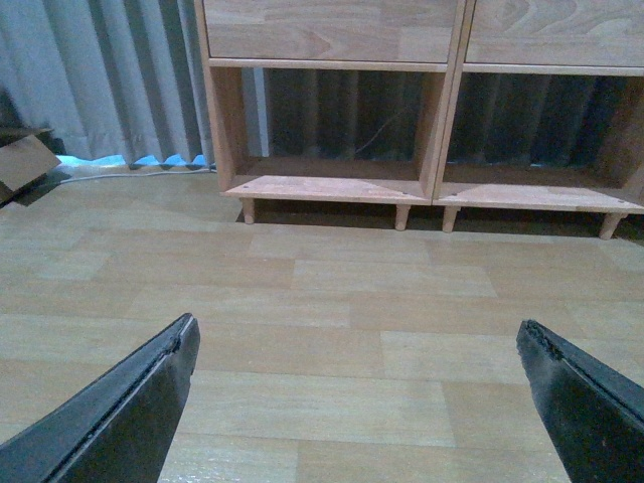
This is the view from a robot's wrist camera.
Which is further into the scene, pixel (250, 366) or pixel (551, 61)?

pixel (551, 61)

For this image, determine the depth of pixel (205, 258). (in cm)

about 107.0 cm

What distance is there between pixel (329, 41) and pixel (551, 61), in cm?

about 50.2 cm

